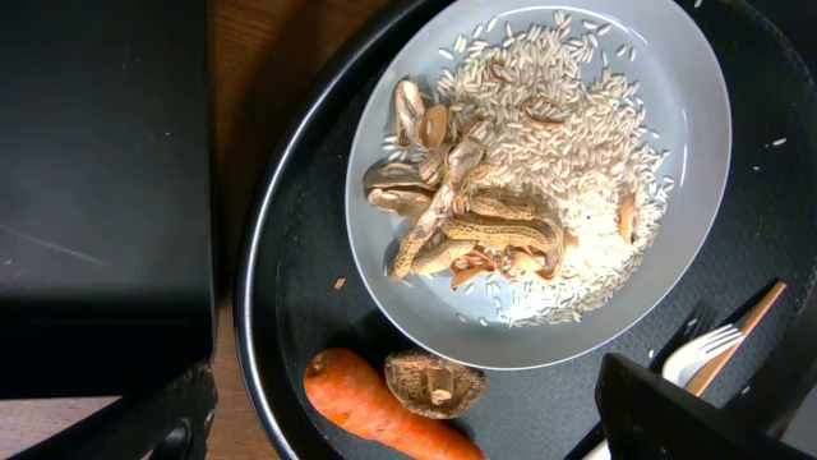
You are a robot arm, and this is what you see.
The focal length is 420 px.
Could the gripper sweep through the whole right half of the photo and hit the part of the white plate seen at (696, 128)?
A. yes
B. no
A
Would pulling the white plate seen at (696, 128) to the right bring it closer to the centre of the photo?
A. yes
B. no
B
